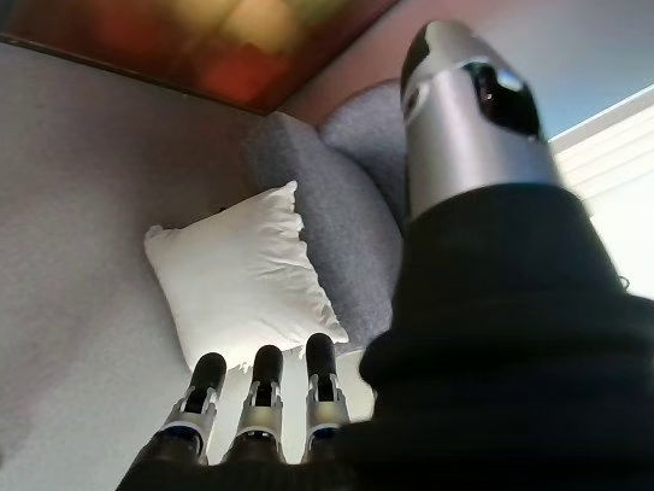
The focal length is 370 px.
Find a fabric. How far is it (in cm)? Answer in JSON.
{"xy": [351, 233], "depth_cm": 94.3}
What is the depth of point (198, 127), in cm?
131.1
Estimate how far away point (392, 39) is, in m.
1.483
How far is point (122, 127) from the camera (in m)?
1.043
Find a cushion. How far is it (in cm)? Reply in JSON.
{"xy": [236, 273], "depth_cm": 80.1}
